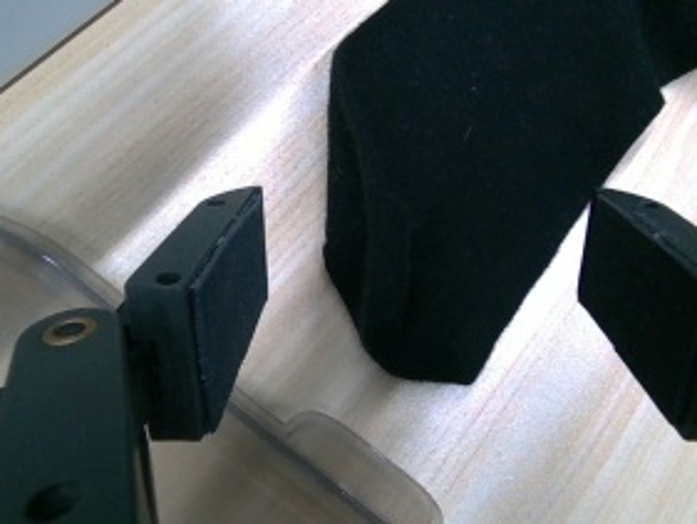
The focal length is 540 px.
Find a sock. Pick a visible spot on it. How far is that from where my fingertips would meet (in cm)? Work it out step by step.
Where the fingertips would meet: pixel (437, 235), depth ≈ 11.2 cm
Sock: pixel (499, 73), depth ≈ 15.5 cm
Forward = object depth − fingertip depth = 15.5 − 11.2 = 4.3 cm
Right of the fingertips ≈ 2.2 cm
Down from the fingertips ≈ -4.6 cm
Straight-line distance = √(forward² + right² + down²) = √(4.3² + 2.2² + (-4.6)²) = 6.7 cm
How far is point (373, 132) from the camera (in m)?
0.14
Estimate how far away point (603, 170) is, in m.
0.16
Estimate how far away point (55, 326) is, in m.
0.07
